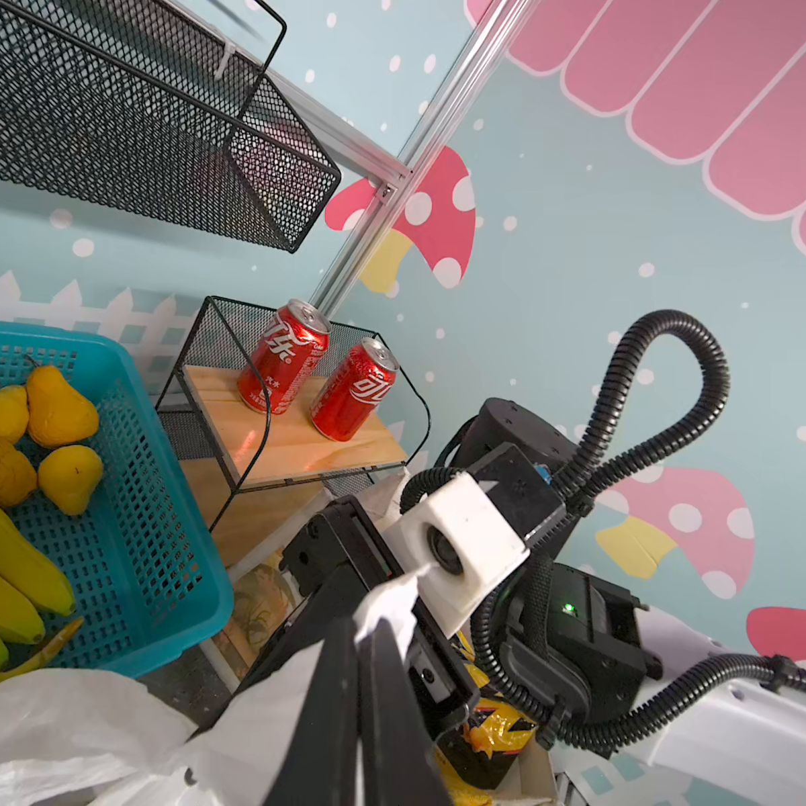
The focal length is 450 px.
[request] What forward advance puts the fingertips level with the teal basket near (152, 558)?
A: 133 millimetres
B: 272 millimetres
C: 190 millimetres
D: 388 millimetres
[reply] B: 272 millimetres
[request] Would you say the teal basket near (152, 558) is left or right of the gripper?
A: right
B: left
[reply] B: left
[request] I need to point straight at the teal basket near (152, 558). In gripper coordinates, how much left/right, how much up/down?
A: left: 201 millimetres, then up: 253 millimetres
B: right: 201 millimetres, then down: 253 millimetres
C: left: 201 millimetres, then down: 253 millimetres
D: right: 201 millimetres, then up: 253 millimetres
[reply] C: left: 201 millimetres, then down: 253 millimetres
